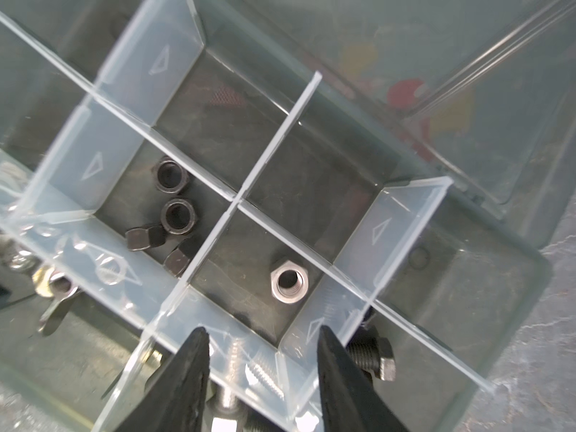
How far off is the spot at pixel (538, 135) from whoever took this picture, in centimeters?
18.5

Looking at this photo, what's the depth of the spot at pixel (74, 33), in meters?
0.134

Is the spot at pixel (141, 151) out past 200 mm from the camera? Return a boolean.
false

